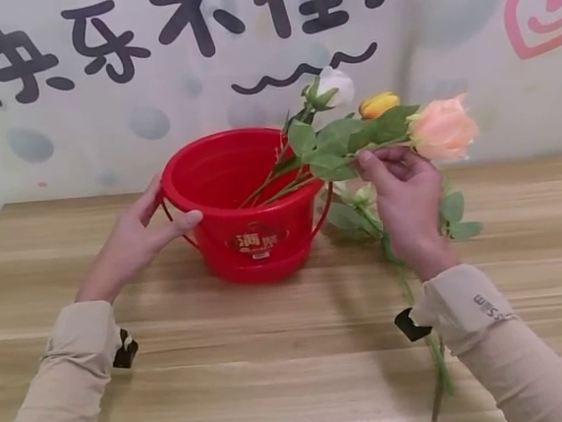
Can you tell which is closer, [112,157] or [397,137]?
[397,137]

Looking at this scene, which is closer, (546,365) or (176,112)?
(546,365)

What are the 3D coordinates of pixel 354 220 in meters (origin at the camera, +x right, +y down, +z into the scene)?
(0.104, 0.015, 0.666)

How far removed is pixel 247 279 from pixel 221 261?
0.04 meters

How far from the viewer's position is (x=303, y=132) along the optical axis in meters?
0.52

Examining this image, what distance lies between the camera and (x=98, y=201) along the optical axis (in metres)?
0.79

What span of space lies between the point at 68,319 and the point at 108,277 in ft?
0.20

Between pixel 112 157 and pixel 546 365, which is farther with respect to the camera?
pixel 112 157

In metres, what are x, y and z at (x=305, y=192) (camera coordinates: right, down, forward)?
(0.027, -0.023, 0.526)

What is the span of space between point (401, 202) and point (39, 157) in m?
0.56

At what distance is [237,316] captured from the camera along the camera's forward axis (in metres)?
0.58

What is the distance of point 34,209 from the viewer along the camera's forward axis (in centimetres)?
77.5

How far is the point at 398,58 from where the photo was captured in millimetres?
650

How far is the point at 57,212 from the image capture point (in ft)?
2.52

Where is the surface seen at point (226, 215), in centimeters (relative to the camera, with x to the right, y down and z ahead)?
(-6.2, 0.6, 53.0)

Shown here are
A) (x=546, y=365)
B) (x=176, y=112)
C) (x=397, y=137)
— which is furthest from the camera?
(x=176, y=112)

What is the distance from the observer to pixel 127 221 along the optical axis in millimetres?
492

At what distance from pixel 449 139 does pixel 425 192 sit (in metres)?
0.06

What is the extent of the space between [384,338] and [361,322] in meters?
0.03

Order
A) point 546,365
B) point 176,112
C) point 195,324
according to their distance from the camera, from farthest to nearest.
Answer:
point 176,112, point 195,324, point 546,365

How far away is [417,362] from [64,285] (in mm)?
466

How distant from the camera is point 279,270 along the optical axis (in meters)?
0.58

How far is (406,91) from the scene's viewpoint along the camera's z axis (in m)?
0.69
